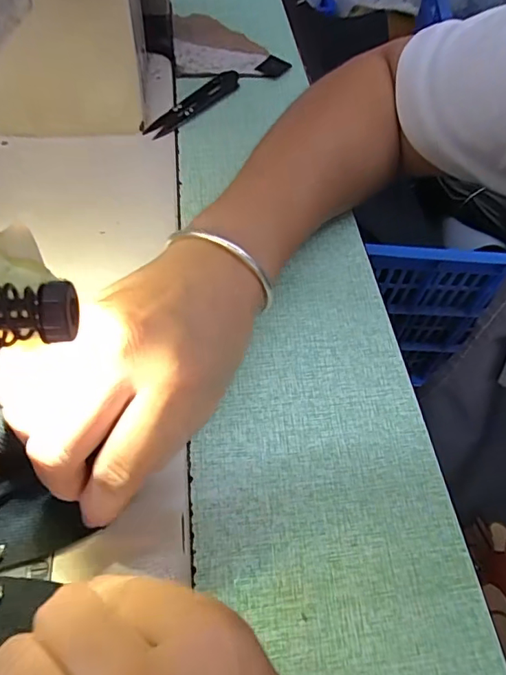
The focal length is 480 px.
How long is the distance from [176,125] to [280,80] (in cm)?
11.5

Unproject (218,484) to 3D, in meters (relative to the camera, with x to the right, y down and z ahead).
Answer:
(-0.016, 0.066, 0.217)

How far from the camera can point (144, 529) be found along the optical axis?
0.203 metres

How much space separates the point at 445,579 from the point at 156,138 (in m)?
0.329

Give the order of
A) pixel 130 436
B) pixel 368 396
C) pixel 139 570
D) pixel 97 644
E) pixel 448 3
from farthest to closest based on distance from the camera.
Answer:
pixel 448 3 → pixel 368 396 → pixel 139 570 → pixel 130 436 → pixel 97 644

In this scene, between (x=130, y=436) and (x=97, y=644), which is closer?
(x=97, y=644)

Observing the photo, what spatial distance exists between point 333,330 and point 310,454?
7.5 centimetres

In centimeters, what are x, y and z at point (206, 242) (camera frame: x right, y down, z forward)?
(-2.1, -4.2, 21.4)

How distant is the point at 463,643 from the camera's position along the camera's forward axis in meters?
0.188

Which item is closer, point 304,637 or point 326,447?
point 304,637

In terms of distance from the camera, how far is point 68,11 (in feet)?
0.911

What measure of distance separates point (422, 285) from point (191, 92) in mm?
373

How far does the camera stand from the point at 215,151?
0.352m

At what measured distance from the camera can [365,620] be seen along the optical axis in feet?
0.624

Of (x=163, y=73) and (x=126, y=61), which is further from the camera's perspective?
(x=163, y=73)

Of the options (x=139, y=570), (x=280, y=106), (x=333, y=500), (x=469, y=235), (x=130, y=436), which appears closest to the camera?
(x=130, y=436)

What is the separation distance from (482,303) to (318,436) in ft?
1.632

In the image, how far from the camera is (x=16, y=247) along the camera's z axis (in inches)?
5.23

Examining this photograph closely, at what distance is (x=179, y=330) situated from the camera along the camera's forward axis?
0.176 meters

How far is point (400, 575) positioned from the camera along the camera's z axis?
20.0cm

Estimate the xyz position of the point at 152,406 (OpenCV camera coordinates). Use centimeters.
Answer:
(-3.4, 2.4, 16.5)

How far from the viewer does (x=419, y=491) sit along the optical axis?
22.0cm

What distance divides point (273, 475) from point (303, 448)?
20 mm
